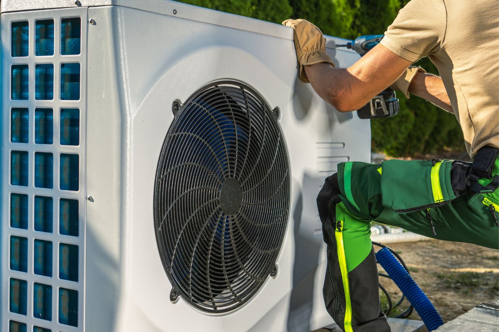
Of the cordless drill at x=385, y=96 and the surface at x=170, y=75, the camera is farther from the cordless drill at x=385, y=96.
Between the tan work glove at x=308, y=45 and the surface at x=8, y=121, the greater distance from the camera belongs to the tan work glove at x=308, y=45.
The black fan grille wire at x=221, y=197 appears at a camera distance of 6 feet.
